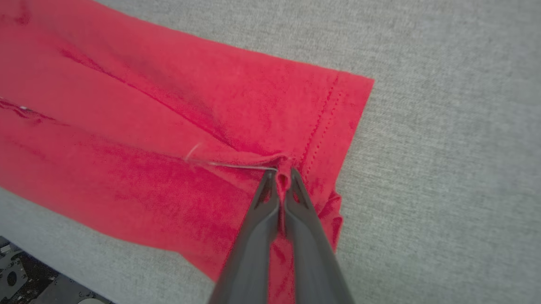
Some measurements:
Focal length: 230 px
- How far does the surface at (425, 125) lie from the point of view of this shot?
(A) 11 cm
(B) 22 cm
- (A) 11 cm
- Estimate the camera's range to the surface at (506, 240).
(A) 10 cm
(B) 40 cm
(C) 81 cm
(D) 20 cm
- (A) 10 cm
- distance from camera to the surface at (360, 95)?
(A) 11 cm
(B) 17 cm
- (A) 11 cm
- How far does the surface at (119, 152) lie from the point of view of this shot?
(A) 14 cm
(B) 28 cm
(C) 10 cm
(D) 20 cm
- (A) 14 cm
